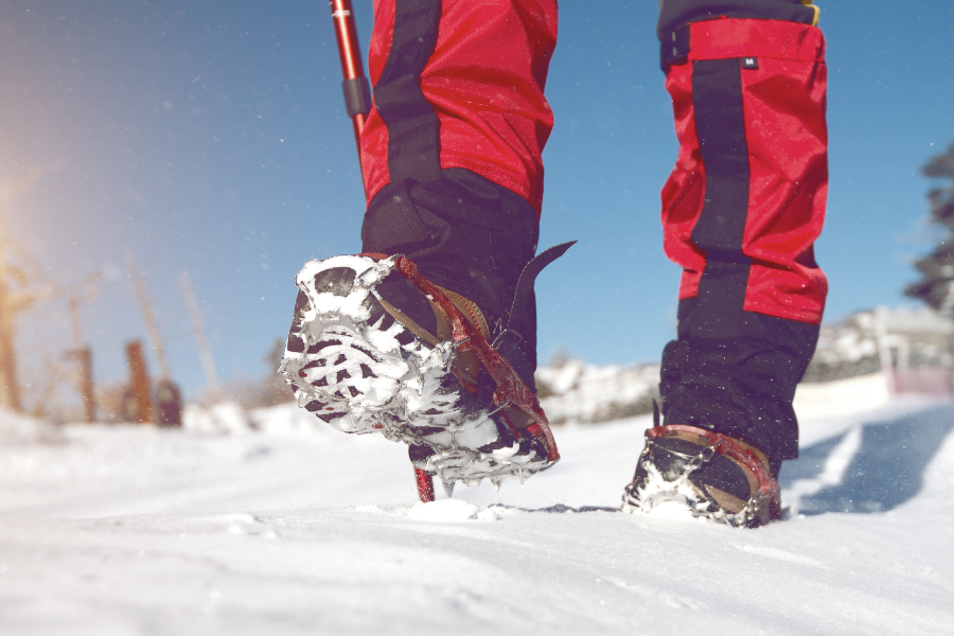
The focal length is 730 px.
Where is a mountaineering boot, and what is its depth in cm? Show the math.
Pixel: (416, 369)
Endpoints: (299, 293), (555, 460)
Size in pixels = √((555 − 299)² + (460 − 293)²) = 306 px
Real size ≈ 24.0 cm
Distance = focal length × real size ÷ size in pixels = 730 × 24.0 ÷ 306 = 57.3 cm
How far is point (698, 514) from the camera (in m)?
0.721
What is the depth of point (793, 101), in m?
0.787
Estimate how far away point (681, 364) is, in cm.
82.2
